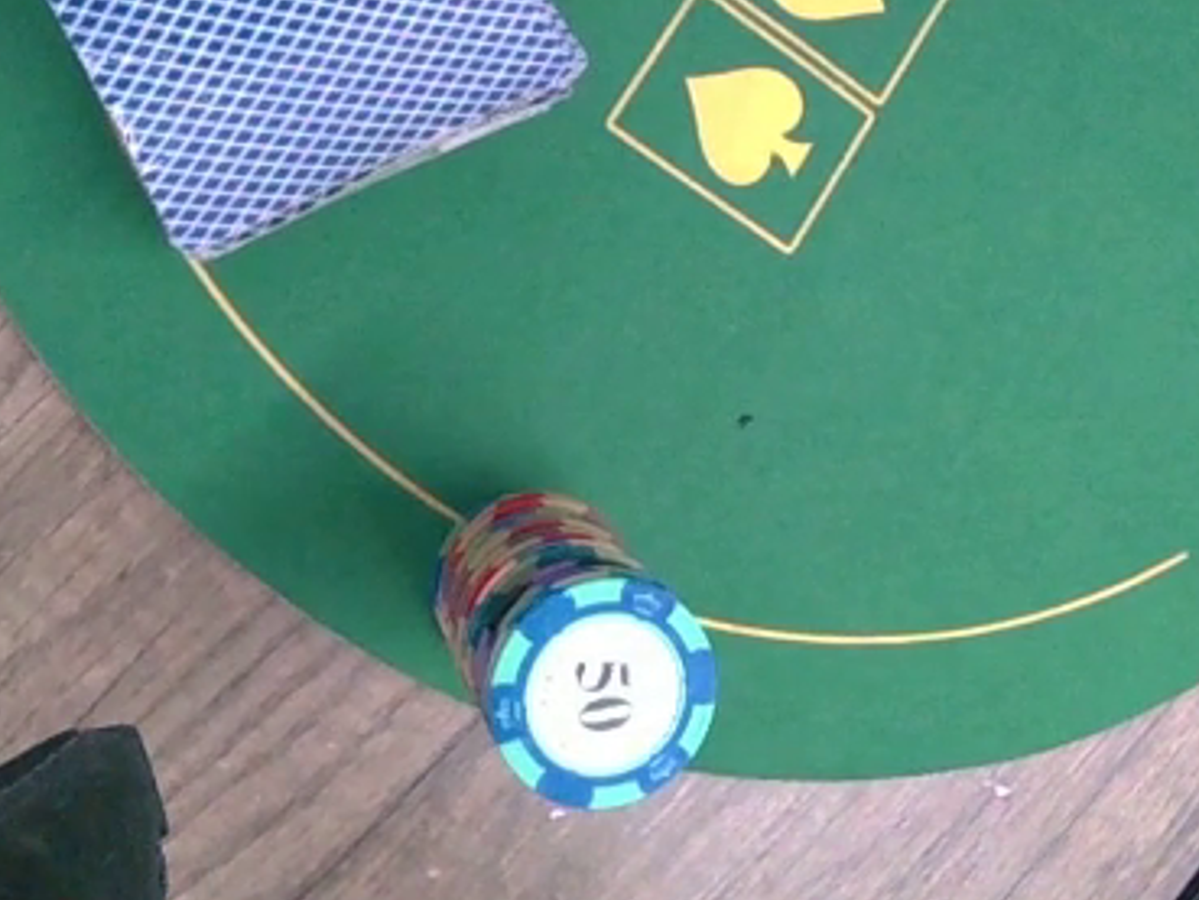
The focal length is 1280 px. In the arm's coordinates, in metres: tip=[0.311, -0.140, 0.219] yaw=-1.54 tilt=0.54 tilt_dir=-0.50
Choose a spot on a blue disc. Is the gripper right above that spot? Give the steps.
Blue disc: at (602, 674)
Spot straight below the gripper: (518, 545)
Gap right in the picture ≈ 0.011 m
Gap up in the picture ≈ -0.020 m
Picture right, in the arm's axes = (cos(yaw), sin(yaw)) = (cos(-1.54), sin(-1.54)) = (0.031, -1.000)
Picture up, in the arm's axes = (-sin(yaw), cos(yaw)) = (1.000, 0.031)
Move = gap right × picture right + gap up × picture up = 0.011 × (0.031, -1.000) + (-0.020) × (1.000, 0.031) = (-0.020, -0.012) m
Target = tip + move = (0.311, -0.140) + (-0.020, -0.012) = (0.291, -0.152) m
Distance to move = √((-0.020)² + (-0.012)²) = 0.023 m
Lined up (within 0.02 m)? 0.023 ≥ 0.02, so no
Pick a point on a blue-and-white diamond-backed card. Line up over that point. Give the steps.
Blue-and-white diamond-backed card: at (326, 30)
Spot straight below the gripper: (518, 545)
Gap right in the picture ≈ -0.034 m
Gap up in the picture ≈ 0.101 m
Picture right, in the arm's axes = (cos(yaw), sin(yaw)) = (cos(-1.54), sin(-1.54)) = (0.031, -1.000)
Picture up, in the arm's axes = (-sin(yaw), cos(yaw)) = (1.000, 0.031)
Move = gap right × picture right + gap up × picture up = -0.034 × (0.031, -1.000) + 0.101 × (1.000, 0.031) = (0.100, 0.037) m
Target = tip + move = (0.311, -0.140) + (0.100, 0.037) = (0.411, -0.103) m
Distance to move = √(0.100² + 0.037²) = 0.107 m
Lined up before the move (within 0.02 m)? 0.107 ≥ 0.02, so no
